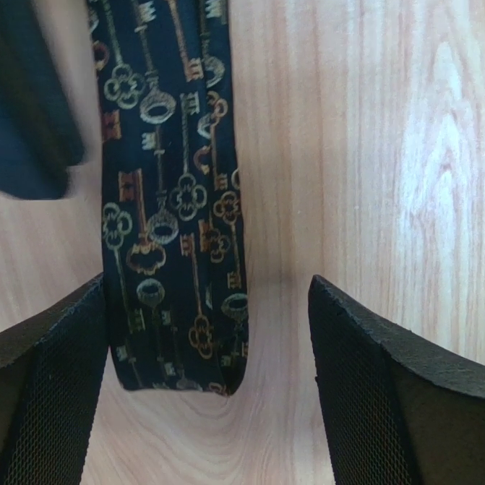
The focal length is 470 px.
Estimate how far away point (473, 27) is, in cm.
12.9
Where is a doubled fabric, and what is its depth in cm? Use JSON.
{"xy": [176, 295], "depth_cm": 13.6}
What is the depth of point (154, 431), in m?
0.188
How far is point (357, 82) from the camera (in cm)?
13.8
